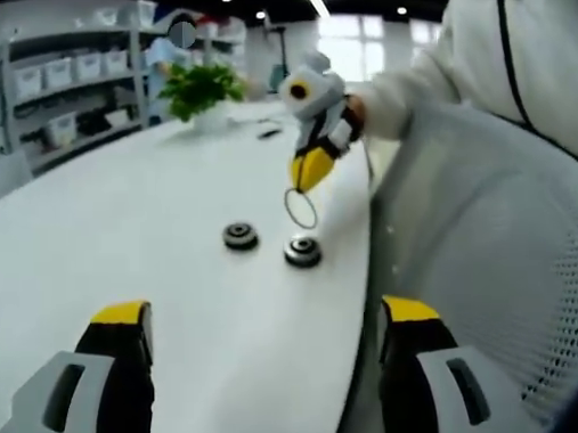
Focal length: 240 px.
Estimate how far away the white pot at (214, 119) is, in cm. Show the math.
Physical size ≈ 14.4 cm
Edges: (196, 129), (227, 112)
Size in the image = sqrt((227 - 196)^2 + (129 - 112)^2) = 35 px
Depth = focal length * physical size / size in the image = 240 * 14.4 / 35 = 98.7 cm
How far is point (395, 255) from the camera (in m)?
0.244
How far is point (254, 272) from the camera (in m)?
0.254
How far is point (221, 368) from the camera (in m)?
0.152
